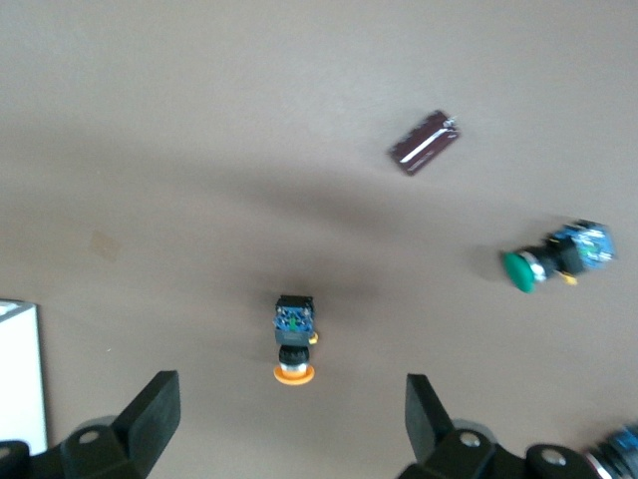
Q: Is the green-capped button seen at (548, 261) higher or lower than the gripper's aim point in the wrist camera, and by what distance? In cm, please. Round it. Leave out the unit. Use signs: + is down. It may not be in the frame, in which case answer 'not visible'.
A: -2
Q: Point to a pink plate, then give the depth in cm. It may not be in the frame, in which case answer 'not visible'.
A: not visible
